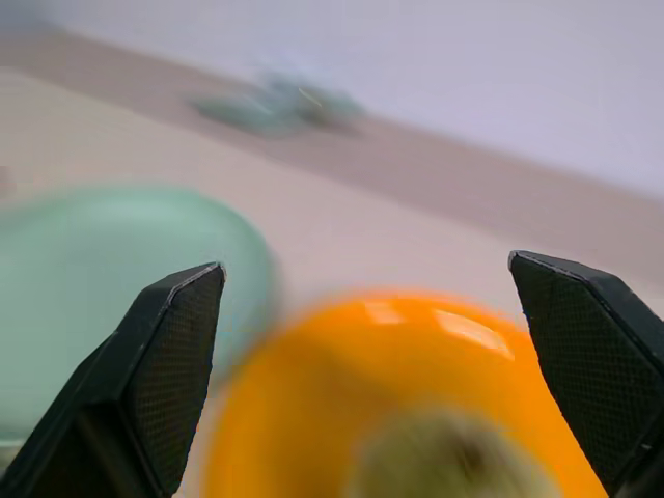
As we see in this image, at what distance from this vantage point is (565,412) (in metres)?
0.080

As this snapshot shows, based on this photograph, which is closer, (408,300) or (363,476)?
(363,476)

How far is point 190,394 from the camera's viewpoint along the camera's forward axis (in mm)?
77

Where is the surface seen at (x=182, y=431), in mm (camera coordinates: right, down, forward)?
(-26, 33, 72)

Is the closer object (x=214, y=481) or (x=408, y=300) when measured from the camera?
(x=214, y=481)

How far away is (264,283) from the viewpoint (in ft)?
0.782

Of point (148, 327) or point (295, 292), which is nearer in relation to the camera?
point (148, 327)

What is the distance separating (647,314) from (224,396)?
0.175 m

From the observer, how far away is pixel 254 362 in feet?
0.658

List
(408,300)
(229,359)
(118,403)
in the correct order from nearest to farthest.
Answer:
1. (118,403)
2. (229,359)
3. (408,300)

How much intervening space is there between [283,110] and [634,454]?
46.7 centimetres

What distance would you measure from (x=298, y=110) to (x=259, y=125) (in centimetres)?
5.4

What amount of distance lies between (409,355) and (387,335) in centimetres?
1.6

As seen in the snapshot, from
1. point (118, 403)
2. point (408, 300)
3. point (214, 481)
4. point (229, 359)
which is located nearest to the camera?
point (118, 403)

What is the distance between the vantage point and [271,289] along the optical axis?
0.240m

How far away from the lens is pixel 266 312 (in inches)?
8.99

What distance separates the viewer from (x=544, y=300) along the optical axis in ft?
0.283

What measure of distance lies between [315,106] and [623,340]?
1.545ft

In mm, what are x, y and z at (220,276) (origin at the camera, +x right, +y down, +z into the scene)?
(-25, 7, 98)

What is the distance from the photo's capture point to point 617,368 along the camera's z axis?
0.213ft

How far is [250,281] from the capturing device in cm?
24.4

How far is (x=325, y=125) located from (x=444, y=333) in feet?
1.105

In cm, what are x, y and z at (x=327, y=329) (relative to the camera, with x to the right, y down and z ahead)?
(0.0, 4.6, 23.1)
